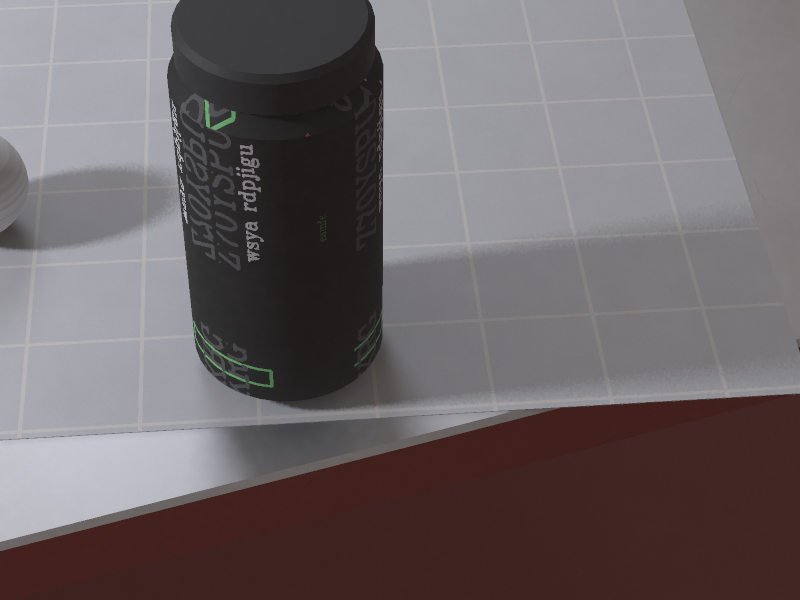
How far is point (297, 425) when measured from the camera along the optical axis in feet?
1.928

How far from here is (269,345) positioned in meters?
0.568

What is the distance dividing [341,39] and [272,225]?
61 millimetres

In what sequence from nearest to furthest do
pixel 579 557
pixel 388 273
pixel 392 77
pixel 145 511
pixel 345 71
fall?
pixel 345 71 < pixel 145 511 < pixel 388 273 < pixel 392 77 < pixel 579 557

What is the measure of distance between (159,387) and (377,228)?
9.7 centimetres

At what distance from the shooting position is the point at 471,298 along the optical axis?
0.629 meters

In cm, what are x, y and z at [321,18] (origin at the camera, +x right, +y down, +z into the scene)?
(-2.3, -8.1, 51.5)

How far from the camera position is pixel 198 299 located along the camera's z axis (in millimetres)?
574

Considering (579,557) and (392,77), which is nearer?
(392,77)

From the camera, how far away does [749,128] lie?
2.288 feet

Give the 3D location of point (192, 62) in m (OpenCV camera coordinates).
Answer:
(-0.058, -0.067, 0.503)

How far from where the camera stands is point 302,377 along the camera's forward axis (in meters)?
0.579

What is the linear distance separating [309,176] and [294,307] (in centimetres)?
5.3

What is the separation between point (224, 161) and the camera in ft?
1.696

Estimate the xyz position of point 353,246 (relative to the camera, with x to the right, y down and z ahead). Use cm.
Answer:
(-1.4, -1.6, 55.0)

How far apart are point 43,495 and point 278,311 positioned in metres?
0.096

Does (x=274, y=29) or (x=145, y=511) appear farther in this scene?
(x=145, y=511)

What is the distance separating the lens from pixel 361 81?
515mm

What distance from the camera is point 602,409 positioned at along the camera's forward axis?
1.985ft

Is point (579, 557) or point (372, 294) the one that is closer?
point (372, 294)

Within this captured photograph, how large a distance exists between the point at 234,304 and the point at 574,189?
0.167 m

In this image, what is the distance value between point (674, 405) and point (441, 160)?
0.136 meters

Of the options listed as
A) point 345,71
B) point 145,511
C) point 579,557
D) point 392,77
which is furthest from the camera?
point 579,557
